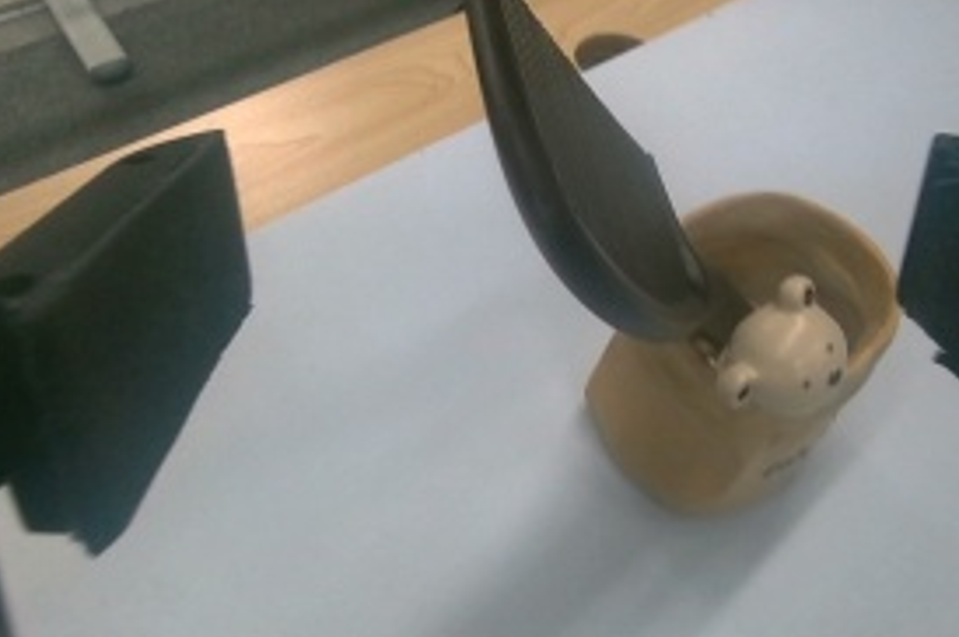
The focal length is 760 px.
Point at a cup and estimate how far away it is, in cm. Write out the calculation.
Pixel: (677, 442)
Opposite edges: (652, 498), (831, 214)
Size in pixels = √((831 - 652)² + (498 - 214)²) = 336 px
Actual size ≈ 10.6 cm
Distance = focal length × actual size / size in pixels = 760 × 10.6 / 336 = 24.0 cm
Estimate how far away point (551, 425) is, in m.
0.268
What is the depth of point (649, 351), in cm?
21.6
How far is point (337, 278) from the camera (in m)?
0.301
